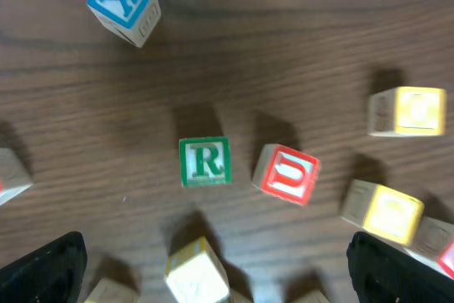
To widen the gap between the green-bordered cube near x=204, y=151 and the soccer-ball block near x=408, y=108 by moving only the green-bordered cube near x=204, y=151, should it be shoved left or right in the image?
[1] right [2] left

[2]

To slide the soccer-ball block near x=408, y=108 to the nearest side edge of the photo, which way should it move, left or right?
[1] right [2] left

[1]

